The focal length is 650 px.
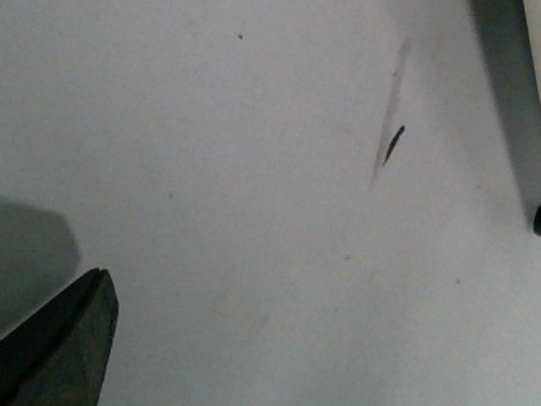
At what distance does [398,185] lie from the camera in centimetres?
19.1

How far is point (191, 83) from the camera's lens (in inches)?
4.41

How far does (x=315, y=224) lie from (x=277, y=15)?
5.4 centimetres

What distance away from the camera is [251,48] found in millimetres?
122

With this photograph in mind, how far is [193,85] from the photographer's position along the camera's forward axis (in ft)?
0.369

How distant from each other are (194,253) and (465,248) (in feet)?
0.527

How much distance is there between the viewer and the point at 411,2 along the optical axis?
168 millimetres

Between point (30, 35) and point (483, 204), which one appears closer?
point (30, 35)

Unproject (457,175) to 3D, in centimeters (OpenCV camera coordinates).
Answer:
(6.7, -1.0, 22.9)

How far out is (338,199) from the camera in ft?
0.539

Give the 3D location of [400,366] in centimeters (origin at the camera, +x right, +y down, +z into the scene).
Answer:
(4.5, 5.6, 23.1)

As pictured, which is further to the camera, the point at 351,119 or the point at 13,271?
the point at 351,119

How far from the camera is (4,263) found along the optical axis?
0.094 meters

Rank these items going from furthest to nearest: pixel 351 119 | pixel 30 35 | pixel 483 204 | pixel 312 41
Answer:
pixel 483 204 > pixel 351 119 > pixel 312 41 > pixel 30 35

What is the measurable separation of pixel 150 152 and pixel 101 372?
1.37 inches

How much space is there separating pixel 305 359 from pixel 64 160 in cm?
9.7

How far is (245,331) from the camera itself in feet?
0.481

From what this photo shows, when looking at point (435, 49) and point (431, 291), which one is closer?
point (435, 49)

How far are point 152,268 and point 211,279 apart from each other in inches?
0.68

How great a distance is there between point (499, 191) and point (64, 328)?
0.232 metres

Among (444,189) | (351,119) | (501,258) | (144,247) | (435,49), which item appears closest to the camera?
(144,247)

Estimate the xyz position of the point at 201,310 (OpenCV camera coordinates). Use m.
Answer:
(-0.013, 0.021, 0.132)

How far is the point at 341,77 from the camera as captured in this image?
0.149 m
